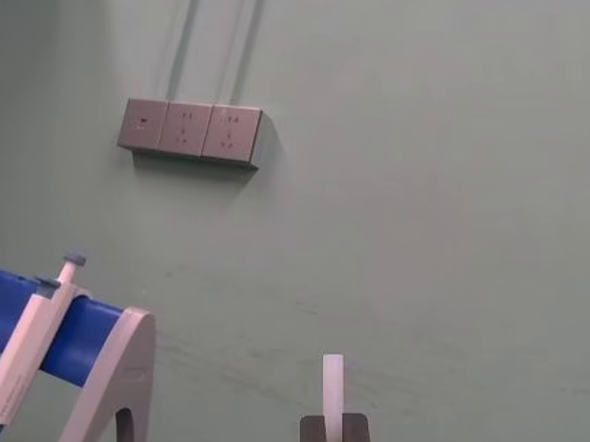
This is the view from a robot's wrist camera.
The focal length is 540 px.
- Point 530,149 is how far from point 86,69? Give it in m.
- 0.807 m
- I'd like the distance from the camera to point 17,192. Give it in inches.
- 41.4 in
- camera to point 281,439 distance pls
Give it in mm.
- 761 mm
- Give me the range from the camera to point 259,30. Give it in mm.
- 908 mm
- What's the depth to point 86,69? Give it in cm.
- 104.0 cm
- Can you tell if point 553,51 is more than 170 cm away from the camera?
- no
